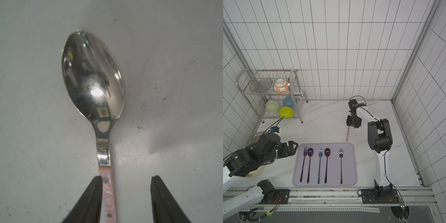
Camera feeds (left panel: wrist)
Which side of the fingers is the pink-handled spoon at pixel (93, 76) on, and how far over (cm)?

2.3 cm left

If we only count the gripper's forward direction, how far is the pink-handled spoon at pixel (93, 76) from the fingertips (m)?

0.018 m

